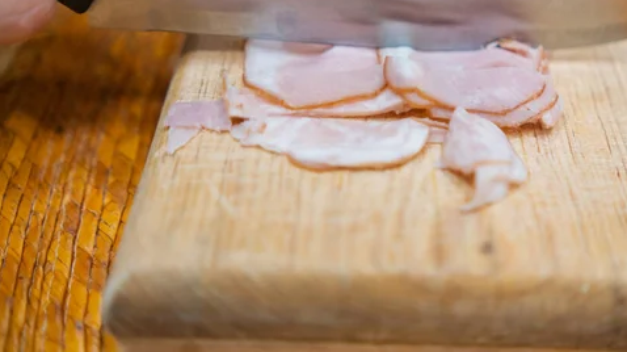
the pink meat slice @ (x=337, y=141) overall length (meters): 0.06
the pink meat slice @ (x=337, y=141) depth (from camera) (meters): 0.38
